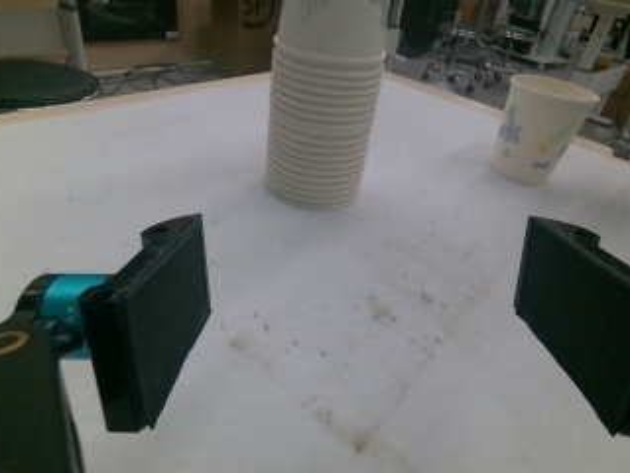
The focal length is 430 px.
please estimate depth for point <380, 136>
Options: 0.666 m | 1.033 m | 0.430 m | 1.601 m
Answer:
0.430 m
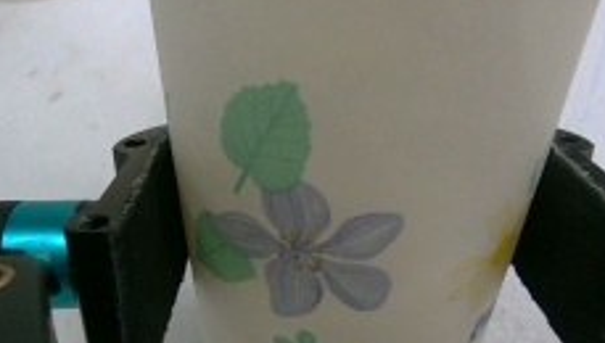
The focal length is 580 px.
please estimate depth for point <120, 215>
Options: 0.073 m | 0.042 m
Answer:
0.073 m
